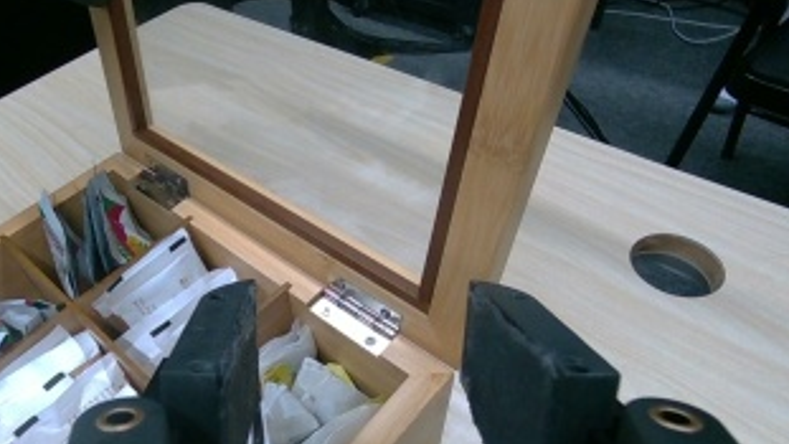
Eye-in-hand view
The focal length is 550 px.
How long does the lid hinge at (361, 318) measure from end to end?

About 4 cm.

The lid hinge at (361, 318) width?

About 2 cm.

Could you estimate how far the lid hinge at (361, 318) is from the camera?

About 23 cm.

